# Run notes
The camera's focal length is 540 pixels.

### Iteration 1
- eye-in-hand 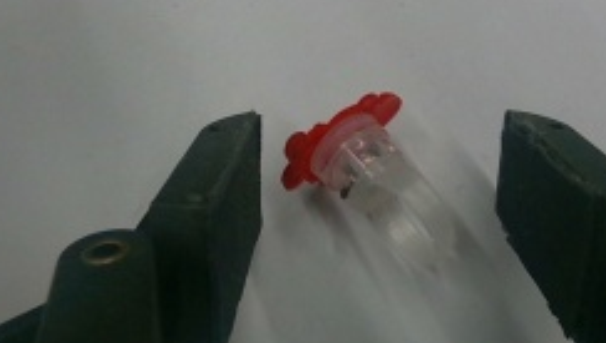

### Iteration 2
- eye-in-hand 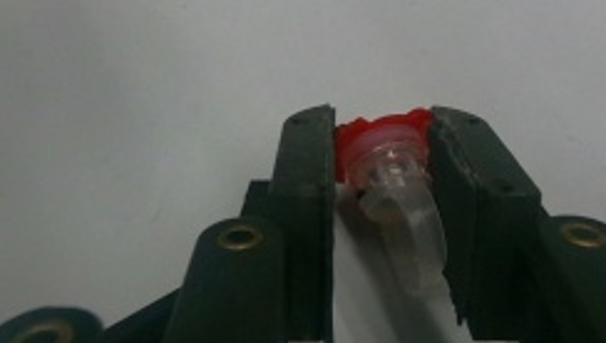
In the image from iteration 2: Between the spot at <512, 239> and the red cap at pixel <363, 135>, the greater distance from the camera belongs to the red cap at pixel <363, 135>.
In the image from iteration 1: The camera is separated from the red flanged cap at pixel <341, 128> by 10.2 cm.
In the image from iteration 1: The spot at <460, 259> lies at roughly 10.4 cm from the camera.
